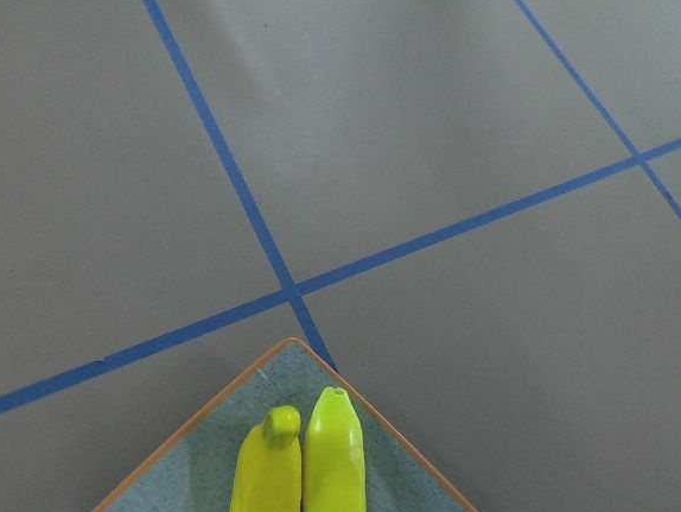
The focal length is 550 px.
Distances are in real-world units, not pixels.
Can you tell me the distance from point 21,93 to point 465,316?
1.241 ft

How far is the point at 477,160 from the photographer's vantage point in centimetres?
50.6

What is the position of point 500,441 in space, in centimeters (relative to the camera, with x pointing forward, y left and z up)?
(39.5, -11.5, -13.4)

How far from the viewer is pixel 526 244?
479 millimetres

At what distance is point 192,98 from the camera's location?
1.491ft

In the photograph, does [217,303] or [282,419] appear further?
[217,303]

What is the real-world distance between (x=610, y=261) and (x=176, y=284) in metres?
0.38

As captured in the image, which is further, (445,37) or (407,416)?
(445,37)

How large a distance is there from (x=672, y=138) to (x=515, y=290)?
0.983 feet

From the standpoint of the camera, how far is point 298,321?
39.5cm

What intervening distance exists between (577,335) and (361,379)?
192 mm

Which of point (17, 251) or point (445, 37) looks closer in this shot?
point (17, 251)

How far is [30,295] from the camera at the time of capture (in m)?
0.36

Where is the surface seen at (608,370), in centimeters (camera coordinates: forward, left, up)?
(44.4, -21.8, -9.3)

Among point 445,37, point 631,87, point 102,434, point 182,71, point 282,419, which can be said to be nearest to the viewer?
point 282,419

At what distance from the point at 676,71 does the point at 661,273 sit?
29.5 cm

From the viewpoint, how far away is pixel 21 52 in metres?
0.43

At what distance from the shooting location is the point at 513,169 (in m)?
0.51

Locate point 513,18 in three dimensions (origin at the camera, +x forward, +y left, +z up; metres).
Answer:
(0.610, -0.191, 0.263)

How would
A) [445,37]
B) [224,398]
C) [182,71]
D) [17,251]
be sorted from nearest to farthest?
[224,398], [17,251], [182,71], [445,37]

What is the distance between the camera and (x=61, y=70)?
1.424ft

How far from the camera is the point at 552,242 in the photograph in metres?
0.49

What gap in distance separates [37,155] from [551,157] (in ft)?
1.45
